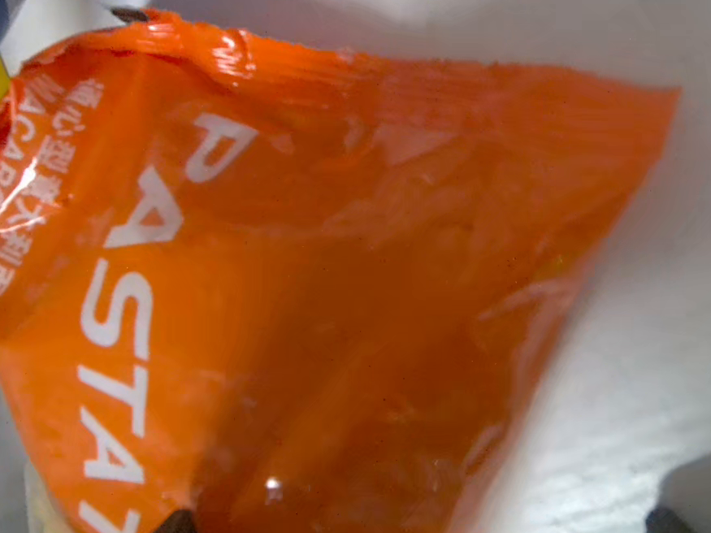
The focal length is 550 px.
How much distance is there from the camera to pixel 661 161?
0.247ft

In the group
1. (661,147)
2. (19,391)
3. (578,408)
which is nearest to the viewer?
(661,147)

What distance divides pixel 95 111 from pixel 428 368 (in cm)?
8.0

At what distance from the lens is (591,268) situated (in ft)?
0.287

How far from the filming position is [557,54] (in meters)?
0.081

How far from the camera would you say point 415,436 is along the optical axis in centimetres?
8.6

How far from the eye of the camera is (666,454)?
8.7 cm

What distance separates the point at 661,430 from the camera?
0.284 ft

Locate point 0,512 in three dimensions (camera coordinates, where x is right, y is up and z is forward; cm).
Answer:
(-23.7, -15.5, 42.0)

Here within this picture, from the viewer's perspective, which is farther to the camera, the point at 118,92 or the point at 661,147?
the point at 118,92

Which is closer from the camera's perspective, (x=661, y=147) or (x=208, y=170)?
(x=661, y=147)

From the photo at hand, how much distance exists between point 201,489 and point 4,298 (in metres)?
0.057

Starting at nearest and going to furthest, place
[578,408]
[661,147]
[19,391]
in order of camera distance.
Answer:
[661,147] < [578,408] < [19,391]

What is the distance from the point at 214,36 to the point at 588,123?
6.9cm

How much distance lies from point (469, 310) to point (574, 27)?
0.144 ft

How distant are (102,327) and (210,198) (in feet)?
0.095

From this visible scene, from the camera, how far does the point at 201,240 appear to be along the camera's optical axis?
0.310ft

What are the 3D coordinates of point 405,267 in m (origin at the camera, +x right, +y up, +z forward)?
(0.008, 0.000, 0.085)

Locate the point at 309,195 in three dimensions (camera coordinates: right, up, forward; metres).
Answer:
(-0.007, 0.011, 0.091)

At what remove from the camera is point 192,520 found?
0.098 meters

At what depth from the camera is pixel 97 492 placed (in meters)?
0.108
